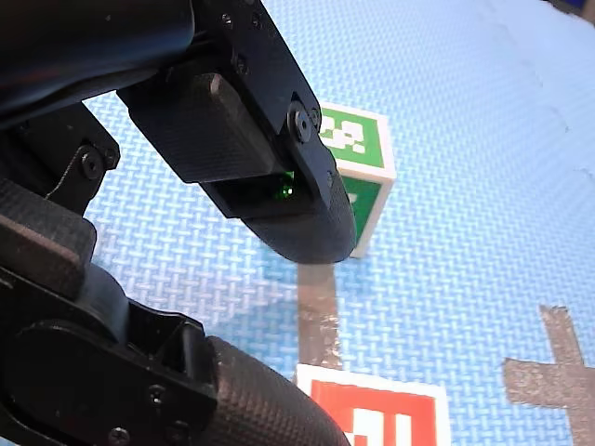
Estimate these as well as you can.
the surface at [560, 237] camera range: 0.224 meters
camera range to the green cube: 0.177 meters
